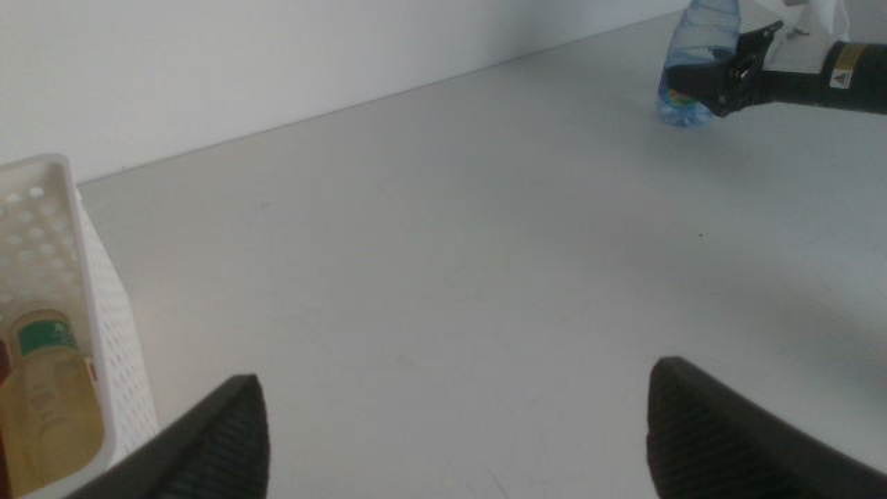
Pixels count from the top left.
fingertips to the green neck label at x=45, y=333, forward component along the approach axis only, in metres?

0.280

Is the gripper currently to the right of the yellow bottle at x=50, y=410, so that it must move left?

yes

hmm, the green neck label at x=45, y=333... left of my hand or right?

left

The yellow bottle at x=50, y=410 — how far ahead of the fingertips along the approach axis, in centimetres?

21.3

